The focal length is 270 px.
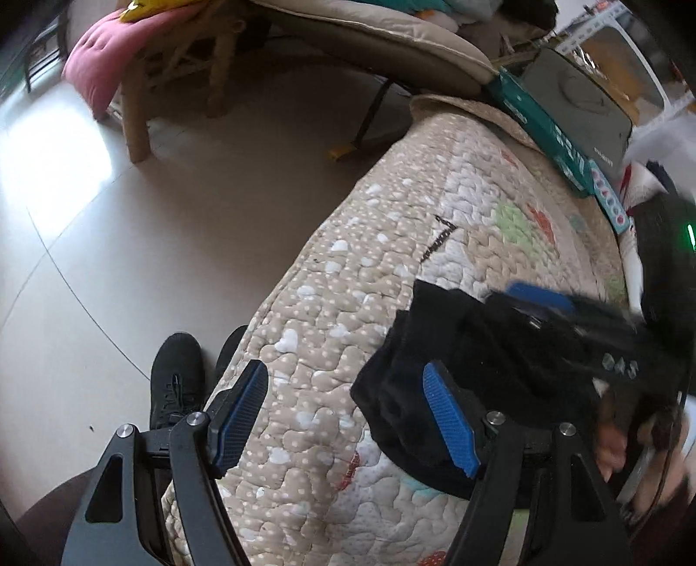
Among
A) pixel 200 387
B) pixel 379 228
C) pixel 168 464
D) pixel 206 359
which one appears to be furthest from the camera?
pixel 206 359

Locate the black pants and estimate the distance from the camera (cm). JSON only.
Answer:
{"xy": [403, 386], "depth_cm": 13.5}

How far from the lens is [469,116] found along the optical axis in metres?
0.365

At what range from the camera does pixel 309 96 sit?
0.733 m

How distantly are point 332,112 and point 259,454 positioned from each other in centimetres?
92.1

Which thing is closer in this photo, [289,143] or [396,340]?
[396,340]

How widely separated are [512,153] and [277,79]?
2.668ft

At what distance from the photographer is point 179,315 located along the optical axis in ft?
1.329

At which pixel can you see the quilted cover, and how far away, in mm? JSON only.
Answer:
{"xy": [330, 305], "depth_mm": 183}

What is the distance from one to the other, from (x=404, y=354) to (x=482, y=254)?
14.8 cm

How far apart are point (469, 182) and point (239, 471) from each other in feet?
1.140

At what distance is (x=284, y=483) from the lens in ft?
0.408

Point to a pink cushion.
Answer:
(108,56)

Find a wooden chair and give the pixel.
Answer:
(173, 74)

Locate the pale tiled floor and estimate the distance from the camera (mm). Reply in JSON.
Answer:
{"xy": [130, 243], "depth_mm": 395}

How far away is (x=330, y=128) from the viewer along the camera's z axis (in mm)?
707

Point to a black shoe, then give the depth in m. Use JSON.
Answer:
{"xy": [179, 379], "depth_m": 0.327}

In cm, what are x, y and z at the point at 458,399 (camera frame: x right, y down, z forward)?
(3.9, 3.7, 8.2)

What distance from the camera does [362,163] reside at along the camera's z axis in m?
0.704

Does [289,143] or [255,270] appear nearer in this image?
[255,270]

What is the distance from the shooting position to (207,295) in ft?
1.431

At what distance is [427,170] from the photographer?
272 millimetres

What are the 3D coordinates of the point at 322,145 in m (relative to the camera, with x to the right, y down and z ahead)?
(-0.066, -0.412, 0.666)
